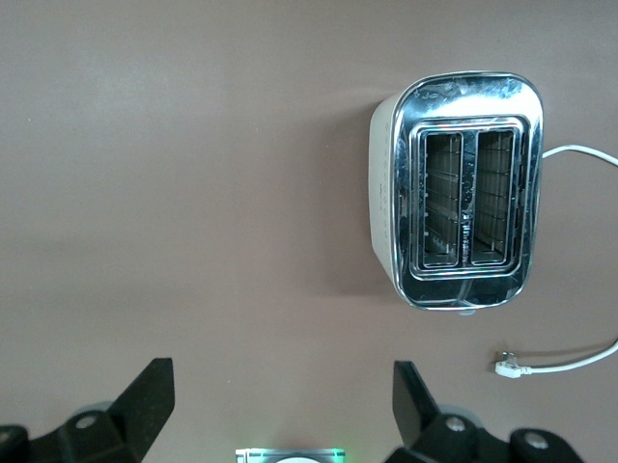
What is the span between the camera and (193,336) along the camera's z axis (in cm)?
61.7

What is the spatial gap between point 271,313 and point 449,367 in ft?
1.039

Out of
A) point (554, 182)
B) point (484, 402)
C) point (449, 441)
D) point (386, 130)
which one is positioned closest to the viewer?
point (449, 441)

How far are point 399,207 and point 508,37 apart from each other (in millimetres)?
333

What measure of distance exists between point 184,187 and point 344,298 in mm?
302

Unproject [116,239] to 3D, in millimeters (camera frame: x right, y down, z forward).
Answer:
(-302, 10, 576)

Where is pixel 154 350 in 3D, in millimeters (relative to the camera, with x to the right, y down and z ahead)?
(-262, 197, 622)

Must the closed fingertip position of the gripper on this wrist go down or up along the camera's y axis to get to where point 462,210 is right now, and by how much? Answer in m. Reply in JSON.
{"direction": "up", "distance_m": 0.083}

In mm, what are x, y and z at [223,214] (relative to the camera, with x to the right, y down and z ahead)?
(-134, -28, 570)

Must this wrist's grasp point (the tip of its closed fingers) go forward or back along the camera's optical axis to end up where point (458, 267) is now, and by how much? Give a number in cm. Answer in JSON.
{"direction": "forward", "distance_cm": 24.1}

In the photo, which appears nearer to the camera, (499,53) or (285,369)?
(499,53)

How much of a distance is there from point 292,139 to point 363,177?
0.393ft

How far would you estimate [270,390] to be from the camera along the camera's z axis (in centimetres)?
64.2

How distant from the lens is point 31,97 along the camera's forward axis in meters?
0.528

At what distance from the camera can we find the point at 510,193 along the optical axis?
0.387 m

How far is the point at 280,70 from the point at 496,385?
624 mm

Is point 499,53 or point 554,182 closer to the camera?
point 499,53

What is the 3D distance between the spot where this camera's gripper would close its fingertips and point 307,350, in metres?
0.480

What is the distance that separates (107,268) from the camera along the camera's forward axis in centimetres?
58.7

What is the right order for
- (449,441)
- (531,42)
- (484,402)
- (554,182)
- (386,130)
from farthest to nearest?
(484,402), (554,182), (531,42), (386,130), (449,441)

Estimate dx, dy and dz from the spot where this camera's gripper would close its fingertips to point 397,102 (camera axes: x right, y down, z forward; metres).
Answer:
(0.096, -0.190, 0.208)

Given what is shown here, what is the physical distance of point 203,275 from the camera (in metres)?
0.592

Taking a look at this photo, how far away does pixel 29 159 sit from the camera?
0.546 metres

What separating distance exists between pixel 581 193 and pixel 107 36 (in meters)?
0.729

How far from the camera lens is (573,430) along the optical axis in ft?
2.178

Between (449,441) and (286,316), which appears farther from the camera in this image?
(286,316)

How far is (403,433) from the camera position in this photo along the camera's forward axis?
130mm
